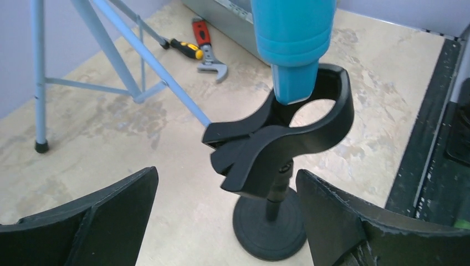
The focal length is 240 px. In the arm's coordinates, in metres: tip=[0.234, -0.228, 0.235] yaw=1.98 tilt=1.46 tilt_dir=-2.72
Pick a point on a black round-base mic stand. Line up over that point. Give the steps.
Black round-base mic stand: pixel (270, 227)
Spot straight below the gripper: (226, 173)
Offset right in the picture ≈ 0.031 m
Offset up in the picture ≈ 0.021 m, ignoring height (the point only appears below the landing spot because of the viewpoint)
Picture right, in the arm's axes = (cos(yaw), sin(yaw)) = (cos(1.98), sin(1.98)) = (-0.398, 0.917)
Picture up, in the arm's axes = (-sin(yaw), cos(yaw)) = (-0.917, -0.398)
Move = offset right * picture right + offset up * picture up = 0.031 * (-0.398, 0.917) + 0.021 * (-0.917, -0.398) = (-0.032, 0.020) m
Goal = tip + move = (0.234, -0.228) + (-0.032, 0.020) = (0.202, -0.208) m
Length of the move = sqrt((-0.032)^2 + 0.020^2) = 0.038 m
Lined up to begin with (within 0.02 m)? 0.038 >= 0.02, so no
